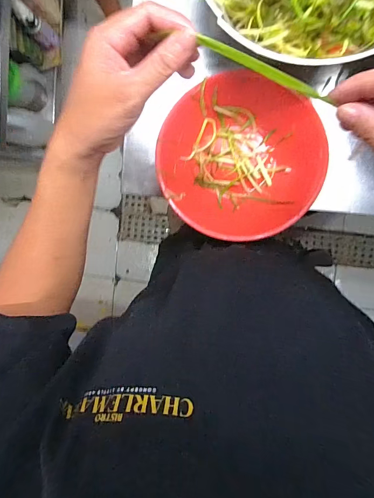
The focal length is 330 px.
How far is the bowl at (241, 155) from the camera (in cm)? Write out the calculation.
Edges: (154, 158), (329, 158)
Actual size: about 24.4 cm
Size in pixels = 329 - 154 = 175 px
Distance from the camera = focal length * actual size / size in pixels = 330 * 24.4 / 175 = 46.0 cm
